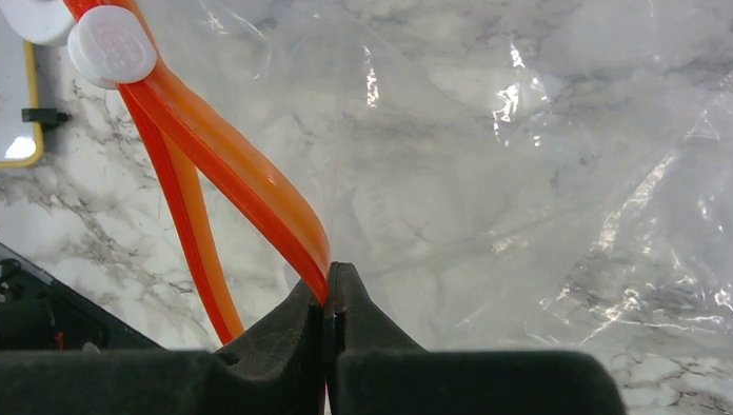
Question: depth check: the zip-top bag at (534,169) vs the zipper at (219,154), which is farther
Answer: My answer is the zip-top bag.

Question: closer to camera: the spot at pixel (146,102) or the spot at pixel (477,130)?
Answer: Looks like the spot at pixel (146,102).

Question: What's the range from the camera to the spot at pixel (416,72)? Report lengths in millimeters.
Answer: Somewhere near 289 mm.

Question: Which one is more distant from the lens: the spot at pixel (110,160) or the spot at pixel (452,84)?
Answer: The spot at pixel (110,160), by depth.

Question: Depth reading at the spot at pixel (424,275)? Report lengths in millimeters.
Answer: Maybe 299 mm.

